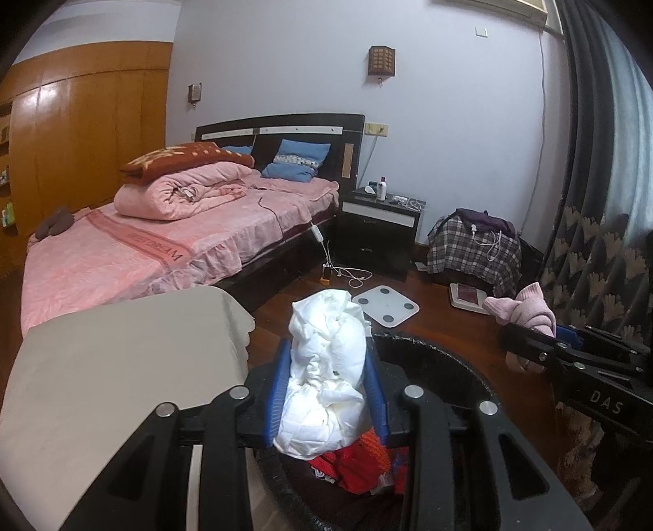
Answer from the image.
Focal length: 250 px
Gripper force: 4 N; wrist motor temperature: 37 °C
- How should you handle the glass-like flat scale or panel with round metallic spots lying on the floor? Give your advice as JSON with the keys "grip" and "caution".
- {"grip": "hold it firmly by opposite edges and keep it level", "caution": "avoid dropping it or pressing hard on one corner, as it may crack"}
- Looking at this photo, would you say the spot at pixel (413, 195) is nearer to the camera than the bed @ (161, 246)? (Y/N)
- N
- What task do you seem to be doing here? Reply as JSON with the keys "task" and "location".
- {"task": "moving a bundled white cloth-like item into or out of a dark bin holding red items", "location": "bedroom"}
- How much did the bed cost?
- Can't tell from the photo.
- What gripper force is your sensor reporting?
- 4 N
